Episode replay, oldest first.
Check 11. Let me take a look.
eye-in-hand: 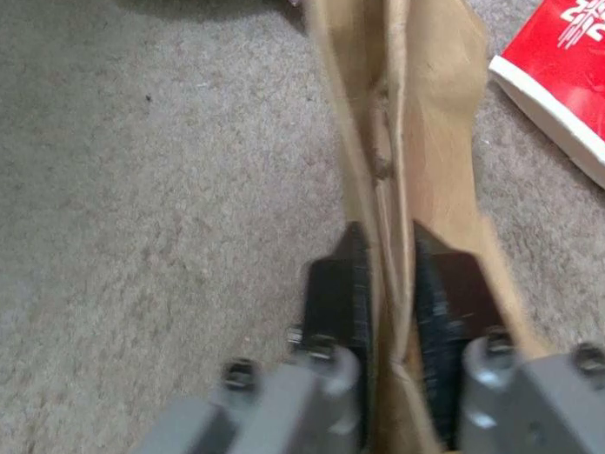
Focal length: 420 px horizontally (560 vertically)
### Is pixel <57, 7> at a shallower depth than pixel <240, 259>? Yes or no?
no

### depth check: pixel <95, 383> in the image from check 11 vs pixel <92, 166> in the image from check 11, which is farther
pixel <92, 166> in the image from check 11

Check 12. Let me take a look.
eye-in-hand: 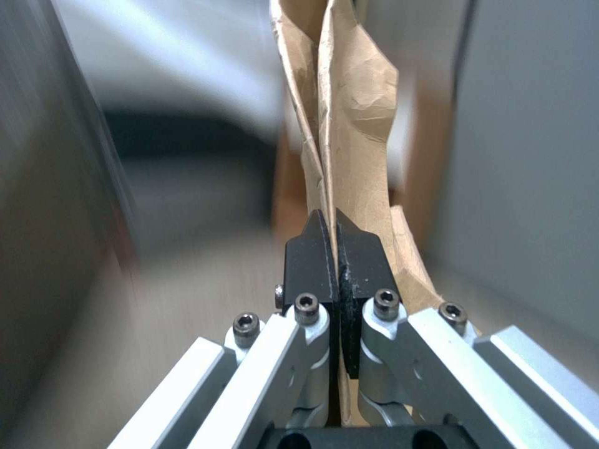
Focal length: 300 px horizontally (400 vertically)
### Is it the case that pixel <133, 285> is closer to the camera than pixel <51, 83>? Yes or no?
no

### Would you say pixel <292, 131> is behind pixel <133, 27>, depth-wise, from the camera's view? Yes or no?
yes

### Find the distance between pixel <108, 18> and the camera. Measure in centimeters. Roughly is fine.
53 centimeters

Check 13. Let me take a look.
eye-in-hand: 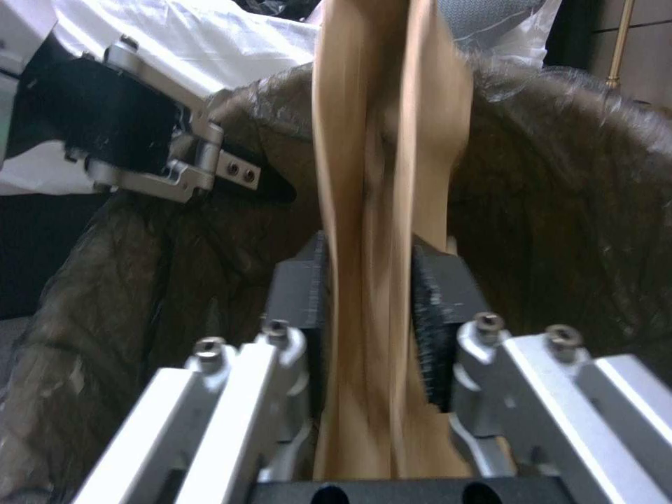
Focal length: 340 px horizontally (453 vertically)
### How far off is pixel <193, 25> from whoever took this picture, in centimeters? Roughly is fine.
44 centimeters

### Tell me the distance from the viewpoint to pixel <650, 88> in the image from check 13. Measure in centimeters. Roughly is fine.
82 centimeters

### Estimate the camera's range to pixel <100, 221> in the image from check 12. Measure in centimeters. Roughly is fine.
62 centimeters

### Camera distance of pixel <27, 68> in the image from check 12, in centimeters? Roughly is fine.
47 centimeters

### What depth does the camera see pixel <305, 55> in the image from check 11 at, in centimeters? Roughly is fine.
25 centimeters

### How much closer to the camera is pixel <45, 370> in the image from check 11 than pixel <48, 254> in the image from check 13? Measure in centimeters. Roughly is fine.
29 centimeters

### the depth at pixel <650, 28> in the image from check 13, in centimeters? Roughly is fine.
81 centimeters

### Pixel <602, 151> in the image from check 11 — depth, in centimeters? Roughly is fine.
19 centimeters

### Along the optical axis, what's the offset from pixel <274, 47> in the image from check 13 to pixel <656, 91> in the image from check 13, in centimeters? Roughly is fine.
31 centimeters

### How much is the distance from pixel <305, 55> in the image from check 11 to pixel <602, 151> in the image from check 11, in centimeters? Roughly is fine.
16 centimeters

